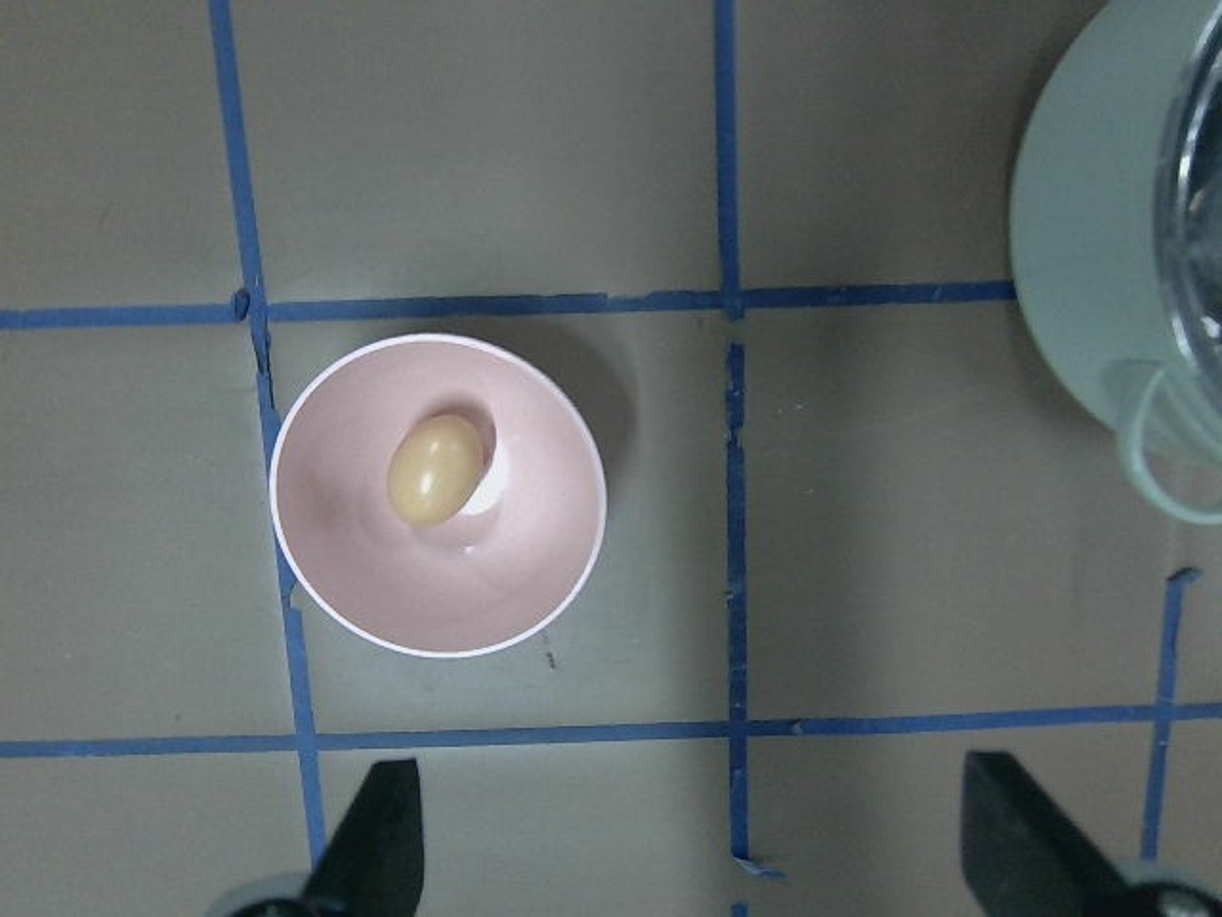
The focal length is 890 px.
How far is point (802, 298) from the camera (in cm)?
44.6
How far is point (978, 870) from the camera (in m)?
0.140
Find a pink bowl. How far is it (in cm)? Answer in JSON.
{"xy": [442, 574], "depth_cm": 45.2}
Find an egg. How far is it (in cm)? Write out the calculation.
Position in the image: (436, 470)
Edge pixels: (397, 515), (476, 422)
Size in the image = √((476 - 397)² + (515 - 422)²) = 122 px
Actual size ≈ 5.8 cm
Depth = focal length × actual size / size in the image = 890 × 5.8 / 122 = 42.3 cm
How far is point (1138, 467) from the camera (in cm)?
34.2
